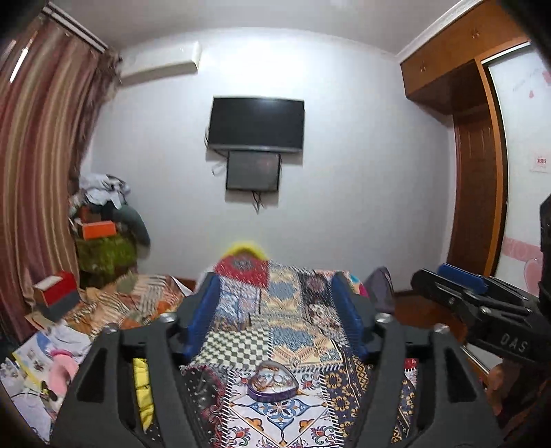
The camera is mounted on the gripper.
Question: Give the depth of the spot at (260, 127) relative to the camera. Answer in centimeters. Answer in JSON.
Answer: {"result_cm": 148}

Question: Depth of the spot at (246, 89) from the viewer in centimeters? Answer in JSON.
Answer: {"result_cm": 149}

Question: Compute the depth of the spot at (370, 154) in camera coordinates. Answer in centimeters. Answer in JSON.
Answer: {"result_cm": 161}

